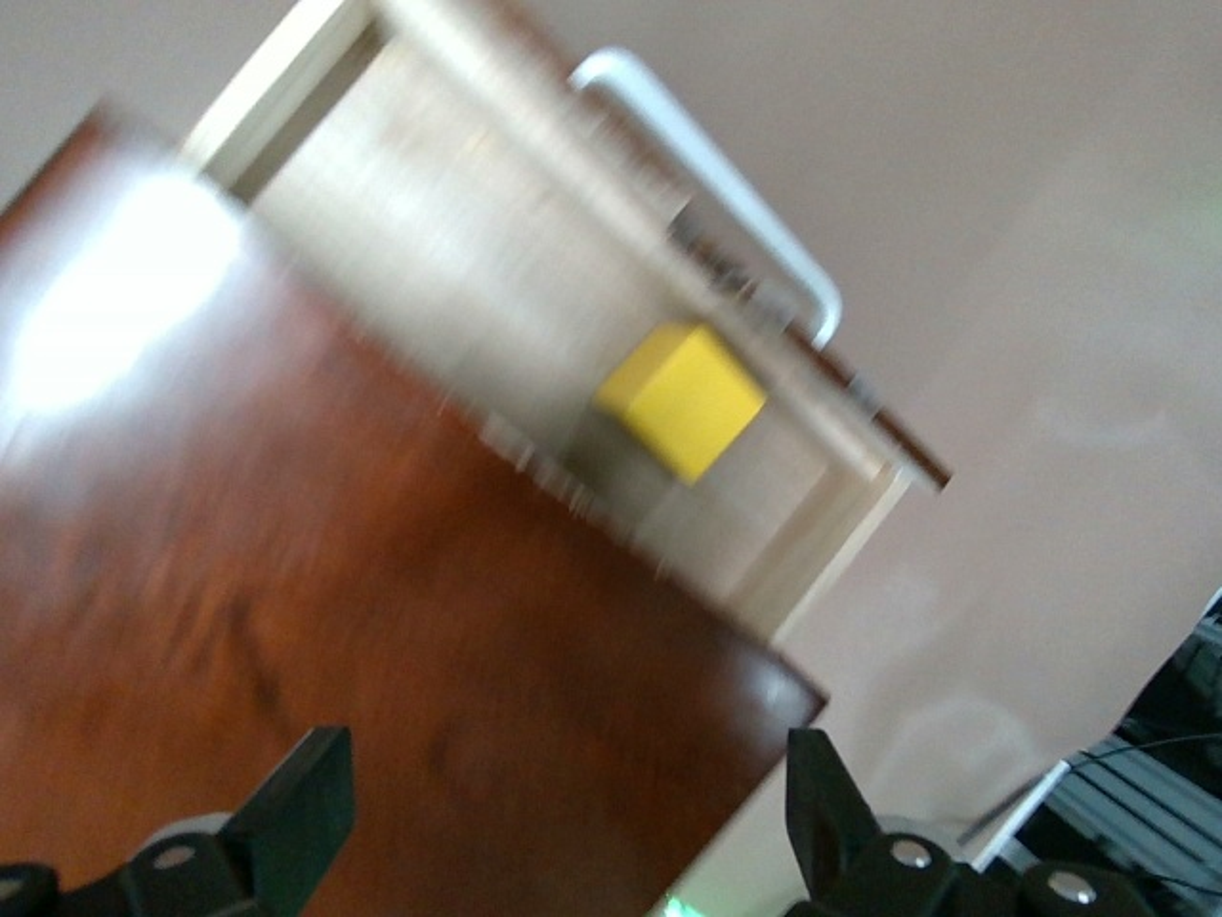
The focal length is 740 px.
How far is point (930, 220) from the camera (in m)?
0.53
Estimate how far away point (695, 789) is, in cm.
32.4
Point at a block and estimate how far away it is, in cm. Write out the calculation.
Position in the image: (680, 396)
Endpoints: (636, 348), (732, 444)
Span in the image = √((732 − 636)² + (444 − 348)²) = 136 px
Actual span ≈ 6.5 cm
Distance = focal length × actual span ÷ span in the image = 740 × 6.5 ÷ 136 = 35.4 cm
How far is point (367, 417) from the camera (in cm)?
24.7
